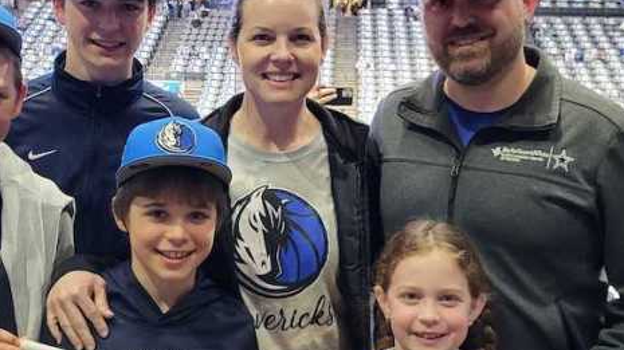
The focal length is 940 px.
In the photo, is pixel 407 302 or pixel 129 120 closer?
pixel 407 302

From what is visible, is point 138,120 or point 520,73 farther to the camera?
point 138,120

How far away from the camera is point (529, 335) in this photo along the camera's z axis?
9.55 feet

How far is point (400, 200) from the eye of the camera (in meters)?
2.95

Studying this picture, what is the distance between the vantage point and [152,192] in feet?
8.91

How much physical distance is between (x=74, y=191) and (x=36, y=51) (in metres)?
31.0

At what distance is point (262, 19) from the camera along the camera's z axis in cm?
291

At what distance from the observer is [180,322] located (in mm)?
2754

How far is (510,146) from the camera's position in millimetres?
2898

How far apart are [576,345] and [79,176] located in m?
1.78

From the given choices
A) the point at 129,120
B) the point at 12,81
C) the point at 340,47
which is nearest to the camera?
the point at 12,81

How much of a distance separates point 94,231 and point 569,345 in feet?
5.49

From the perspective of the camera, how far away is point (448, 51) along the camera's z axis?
2.85m

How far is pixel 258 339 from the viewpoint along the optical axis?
301 centimetres

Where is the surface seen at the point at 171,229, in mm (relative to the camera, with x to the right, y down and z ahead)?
(-405, 157, 2681)

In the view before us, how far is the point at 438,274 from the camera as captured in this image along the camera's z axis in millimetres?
2614

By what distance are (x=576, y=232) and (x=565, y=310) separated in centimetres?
24

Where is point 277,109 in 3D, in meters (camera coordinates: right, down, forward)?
(-0.11, -0.21, 2.99)

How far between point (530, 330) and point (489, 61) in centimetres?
83

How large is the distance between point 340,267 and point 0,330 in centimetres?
107

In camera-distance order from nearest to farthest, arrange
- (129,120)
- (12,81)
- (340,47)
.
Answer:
(12,81), (129,120), (340,47)

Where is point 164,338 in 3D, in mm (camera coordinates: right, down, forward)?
(-429, 472, 2725)

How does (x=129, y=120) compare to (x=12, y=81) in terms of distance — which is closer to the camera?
(x=12, y=81)
